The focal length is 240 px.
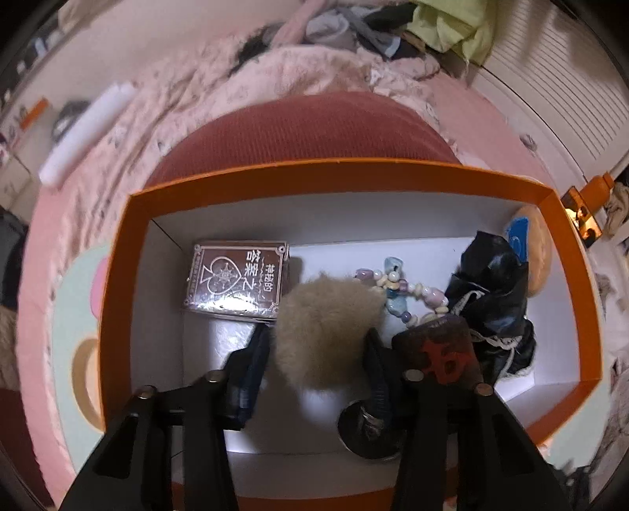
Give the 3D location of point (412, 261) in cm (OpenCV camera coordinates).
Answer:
(6.2, -0.4, 13.9)

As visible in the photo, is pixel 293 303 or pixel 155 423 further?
pixel 293 303

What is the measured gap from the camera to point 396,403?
2.42 inches

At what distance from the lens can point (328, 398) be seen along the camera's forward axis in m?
0.117

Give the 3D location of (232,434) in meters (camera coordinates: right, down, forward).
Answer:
(-0.047, 0.099, 0.114)

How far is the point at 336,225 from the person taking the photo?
130 mm

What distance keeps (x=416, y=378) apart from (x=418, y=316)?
0.063 metres

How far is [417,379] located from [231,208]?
4.27 inches

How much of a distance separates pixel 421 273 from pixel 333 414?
0.097m

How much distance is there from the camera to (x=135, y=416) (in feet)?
0.153

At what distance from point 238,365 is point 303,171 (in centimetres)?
8.0

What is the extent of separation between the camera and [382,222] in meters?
0.129

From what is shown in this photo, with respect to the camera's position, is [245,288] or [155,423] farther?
[245,288]

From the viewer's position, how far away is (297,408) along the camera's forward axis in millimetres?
120

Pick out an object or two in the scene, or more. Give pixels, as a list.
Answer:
- red character (440,354)

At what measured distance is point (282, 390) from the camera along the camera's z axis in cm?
12.3

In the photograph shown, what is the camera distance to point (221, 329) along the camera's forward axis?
5.29 inches

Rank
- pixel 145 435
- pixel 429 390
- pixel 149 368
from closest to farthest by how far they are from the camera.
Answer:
pixel 145 435, pixel 429 390, pixel 149 368
